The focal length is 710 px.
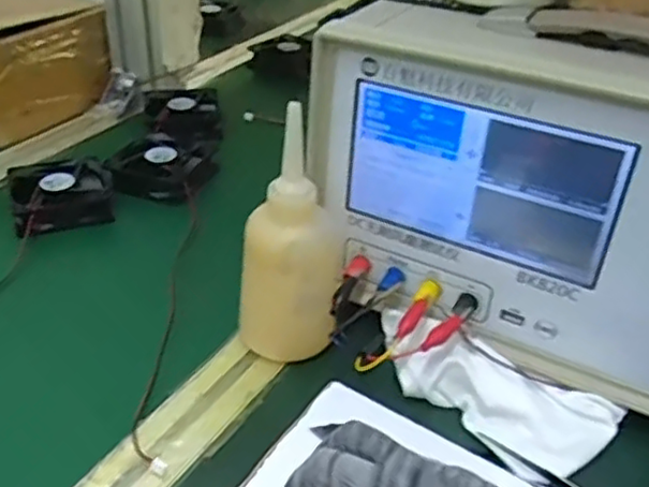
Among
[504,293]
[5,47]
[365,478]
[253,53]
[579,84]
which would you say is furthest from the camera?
[253,53]

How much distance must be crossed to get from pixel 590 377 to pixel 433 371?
93mm

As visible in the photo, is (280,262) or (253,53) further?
(253,53)

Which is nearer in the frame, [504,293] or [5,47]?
[504,293]

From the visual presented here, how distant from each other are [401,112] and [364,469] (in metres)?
0.218

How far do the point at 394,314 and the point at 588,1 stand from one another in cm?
22.2

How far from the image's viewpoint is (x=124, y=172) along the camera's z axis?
24.62 inches

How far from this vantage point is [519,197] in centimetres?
40.7

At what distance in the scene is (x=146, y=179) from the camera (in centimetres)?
62.3

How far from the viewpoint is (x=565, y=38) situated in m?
0.406

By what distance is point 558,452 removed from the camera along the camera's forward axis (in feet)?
1.315

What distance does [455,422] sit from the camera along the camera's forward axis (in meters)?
0.426

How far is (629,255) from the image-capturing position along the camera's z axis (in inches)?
19.30

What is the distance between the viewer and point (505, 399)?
422 millimetres

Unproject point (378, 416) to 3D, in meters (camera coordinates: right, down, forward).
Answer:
(0.031, 0.099, 0.409)

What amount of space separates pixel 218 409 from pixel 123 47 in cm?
46.6

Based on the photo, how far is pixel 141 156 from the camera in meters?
0.638

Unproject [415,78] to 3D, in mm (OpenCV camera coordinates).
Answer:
(51, -93, 404)

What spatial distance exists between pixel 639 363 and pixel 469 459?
19.0 cm

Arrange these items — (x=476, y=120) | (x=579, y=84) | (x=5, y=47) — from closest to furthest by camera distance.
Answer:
(x=579, y=84), (x=476, y=120), (x=5, y=47)

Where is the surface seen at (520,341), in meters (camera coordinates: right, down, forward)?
(0.122, 0.061, 0.449)

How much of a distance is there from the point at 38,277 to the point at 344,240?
0.789 feet

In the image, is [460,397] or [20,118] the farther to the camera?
[20,118]
